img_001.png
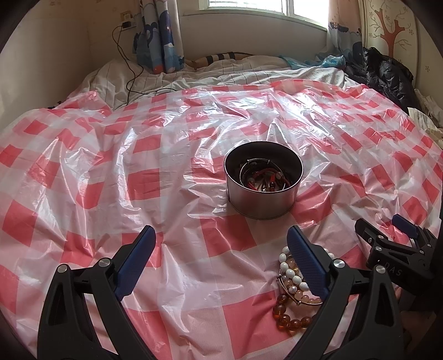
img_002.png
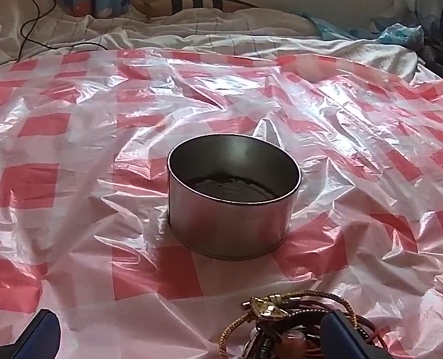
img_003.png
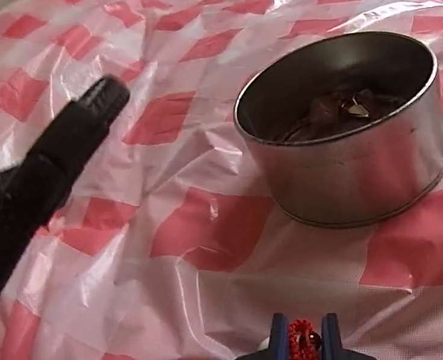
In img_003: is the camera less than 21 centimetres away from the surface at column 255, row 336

yes

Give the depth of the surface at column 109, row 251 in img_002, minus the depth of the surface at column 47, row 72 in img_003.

-18.8 centimetres

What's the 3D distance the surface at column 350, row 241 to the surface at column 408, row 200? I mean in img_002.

around 14.3 centimetres

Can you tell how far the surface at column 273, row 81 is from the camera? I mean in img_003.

around 20.2 centimetres

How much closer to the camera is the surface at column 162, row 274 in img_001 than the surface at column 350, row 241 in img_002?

8.2 centimetres

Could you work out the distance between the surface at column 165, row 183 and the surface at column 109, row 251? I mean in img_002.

around 9.2 centimetres

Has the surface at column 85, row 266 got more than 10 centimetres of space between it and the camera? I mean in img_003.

yes

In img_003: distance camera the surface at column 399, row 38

around 16.3 centimetres

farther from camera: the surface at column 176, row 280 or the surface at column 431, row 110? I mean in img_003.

the surface at column 176, row 280

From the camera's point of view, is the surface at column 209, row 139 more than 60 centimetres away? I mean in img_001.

no

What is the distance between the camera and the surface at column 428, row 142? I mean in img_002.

around 44.6 centimetres

